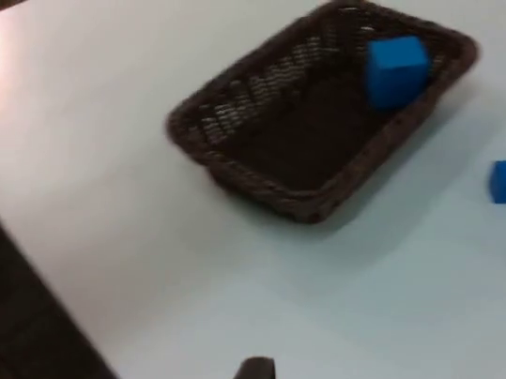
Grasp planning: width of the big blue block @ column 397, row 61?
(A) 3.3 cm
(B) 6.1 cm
(B) 6.1 cm
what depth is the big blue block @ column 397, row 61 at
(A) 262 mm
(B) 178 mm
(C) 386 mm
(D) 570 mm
(D) 570 mm
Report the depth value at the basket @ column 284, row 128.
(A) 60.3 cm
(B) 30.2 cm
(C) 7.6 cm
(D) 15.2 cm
(A) 60.3 cm
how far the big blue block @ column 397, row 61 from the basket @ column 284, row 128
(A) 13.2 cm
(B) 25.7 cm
(A) 13.2 cm
